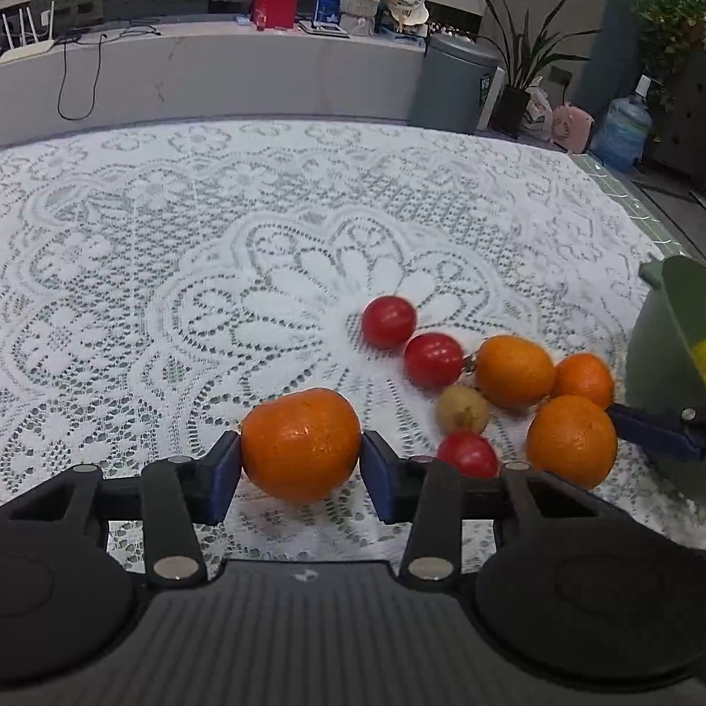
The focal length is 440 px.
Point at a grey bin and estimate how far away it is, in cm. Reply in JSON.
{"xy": [457, 88], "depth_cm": 121.3}
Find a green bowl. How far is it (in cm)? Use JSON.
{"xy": [675, 358], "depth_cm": 17.2}
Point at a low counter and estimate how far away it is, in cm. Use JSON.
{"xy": [187, 79], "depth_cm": 120.1}
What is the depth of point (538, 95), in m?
1.583
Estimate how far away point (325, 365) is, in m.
0.230
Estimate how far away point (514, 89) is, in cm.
151.2
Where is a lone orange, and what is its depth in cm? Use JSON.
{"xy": [301, 443], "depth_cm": 13.3}
